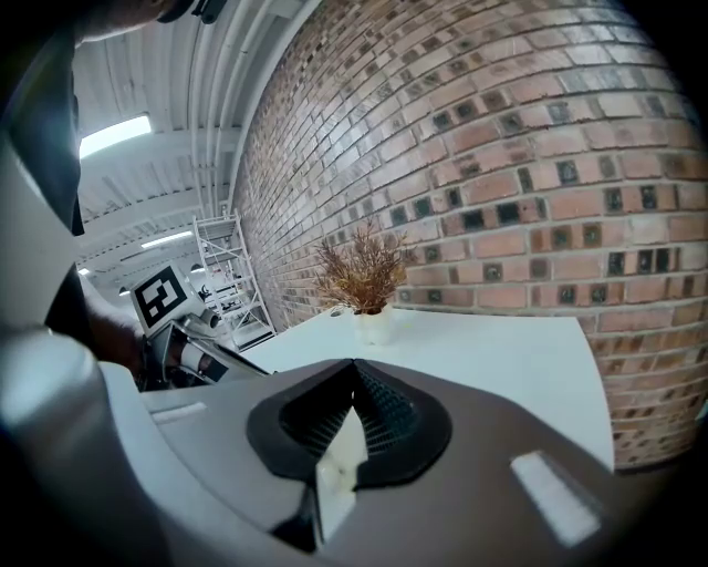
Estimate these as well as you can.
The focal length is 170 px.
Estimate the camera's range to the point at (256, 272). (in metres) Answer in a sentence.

From the viewpoint of this photo, the point at (256, 272) is 2.098 m away.

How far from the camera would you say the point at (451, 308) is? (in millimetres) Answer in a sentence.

Relative to the camera, the point at (451, 308) sits at a depth of 411 mm.

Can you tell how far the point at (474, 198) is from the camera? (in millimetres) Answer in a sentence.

From the lens, the point at (474, 198) is about 296 mm away.

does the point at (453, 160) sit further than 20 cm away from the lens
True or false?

True

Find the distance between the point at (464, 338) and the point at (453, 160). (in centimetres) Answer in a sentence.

The real-world distance between the point at (464, 338) and the point at (453, 160) is approximately 38.8 cm.

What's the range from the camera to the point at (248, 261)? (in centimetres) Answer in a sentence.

The estimated depth of the point at (248, 261) from the camera is 205.0 cm.

